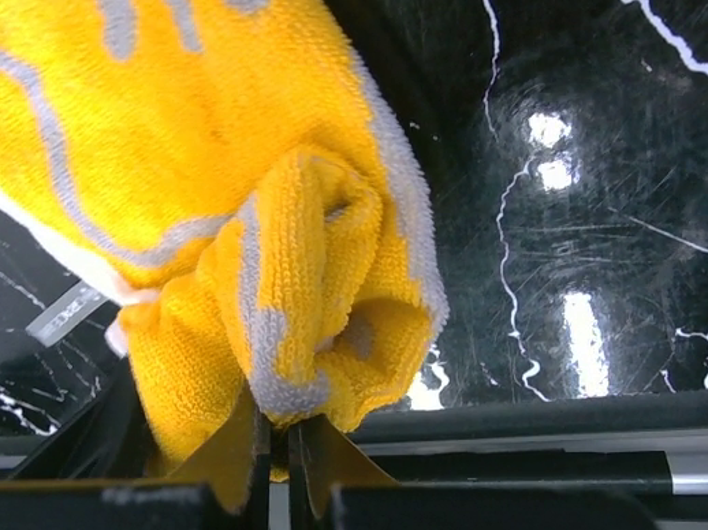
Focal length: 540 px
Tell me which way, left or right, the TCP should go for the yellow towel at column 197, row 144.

Left.

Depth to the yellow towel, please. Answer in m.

0.134 m.

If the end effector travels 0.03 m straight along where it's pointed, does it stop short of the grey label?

Yes.

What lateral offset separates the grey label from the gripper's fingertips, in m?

Left 0.078 m.

